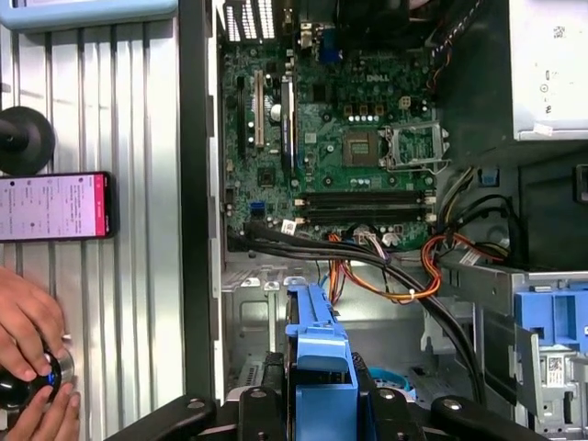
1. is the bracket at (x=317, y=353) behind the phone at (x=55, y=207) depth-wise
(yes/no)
no
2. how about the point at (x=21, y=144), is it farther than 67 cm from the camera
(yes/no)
no
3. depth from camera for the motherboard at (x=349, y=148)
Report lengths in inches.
16.6
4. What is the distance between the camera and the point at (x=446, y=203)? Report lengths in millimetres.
415
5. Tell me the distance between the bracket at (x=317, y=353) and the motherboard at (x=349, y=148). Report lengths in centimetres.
33.0
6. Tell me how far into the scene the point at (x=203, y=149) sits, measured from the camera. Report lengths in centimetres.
26.6
